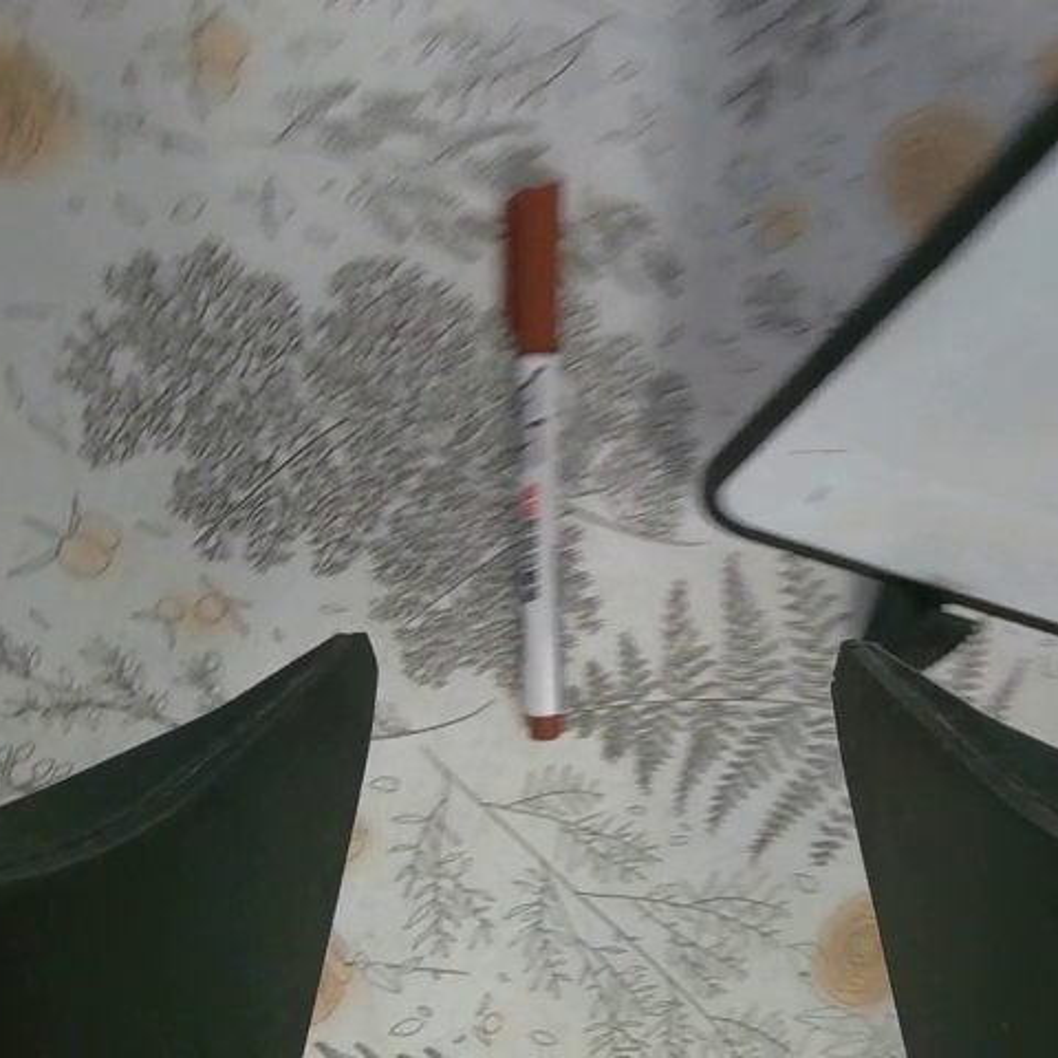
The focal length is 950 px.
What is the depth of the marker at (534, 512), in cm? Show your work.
Real span ≈ 13.8 cm
Endpoints: (533, 188), (535, 737)
Span in the image = √((535 − 533)² + (737 − 188)²) = 549 px
Distance from the camera = focal length × real span ÷ span in the image = 950 × 13.8 ÷ 549 = 23.9 cm
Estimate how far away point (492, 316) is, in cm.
24.0
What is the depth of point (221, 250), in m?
0.219
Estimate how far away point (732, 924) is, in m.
0.284
